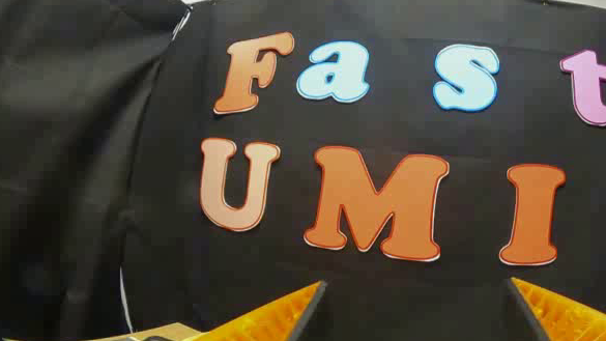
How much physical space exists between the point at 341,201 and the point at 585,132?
72.5 cm

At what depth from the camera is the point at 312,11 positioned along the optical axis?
1.136m

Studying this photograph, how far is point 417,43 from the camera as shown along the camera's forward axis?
3.084 ft

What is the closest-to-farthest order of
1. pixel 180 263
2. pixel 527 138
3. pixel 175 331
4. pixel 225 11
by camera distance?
pixel 527 138 < pixel 175 331 < pixel 180 263 < pixel 225 11

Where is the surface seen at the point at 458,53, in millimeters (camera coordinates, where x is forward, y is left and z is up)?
(878, -446, 404)

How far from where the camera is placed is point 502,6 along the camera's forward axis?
86.6 centimetres

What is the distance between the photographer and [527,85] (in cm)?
78.0

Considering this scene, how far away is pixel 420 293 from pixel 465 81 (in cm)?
68.6

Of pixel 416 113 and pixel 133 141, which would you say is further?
pixel 133 141

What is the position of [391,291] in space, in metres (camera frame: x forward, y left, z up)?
(0.805, -0.203, -0.361)

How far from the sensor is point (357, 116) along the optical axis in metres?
0.947

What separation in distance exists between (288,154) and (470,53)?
64.8cm

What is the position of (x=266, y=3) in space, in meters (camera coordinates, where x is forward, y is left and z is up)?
(1.239, 0.199, 0.756)

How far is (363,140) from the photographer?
36.36 inches

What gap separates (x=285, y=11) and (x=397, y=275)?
3.652ft

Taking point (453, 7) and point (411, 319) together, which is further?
point (453, 7)

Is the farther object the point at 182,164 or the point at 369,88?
the point at 182,164

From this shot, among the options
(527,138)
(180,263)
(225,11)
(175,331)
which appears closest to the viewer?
(527,138)

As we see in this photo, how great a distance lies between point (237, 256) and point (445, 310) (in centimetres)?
60.9

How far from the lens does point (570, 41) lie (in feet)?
2.456

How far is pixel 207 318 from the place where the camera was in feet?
3.266

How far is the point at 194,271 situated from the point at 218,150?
0.453 metres

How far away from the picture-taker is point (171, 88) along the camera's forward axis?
4.103 feet
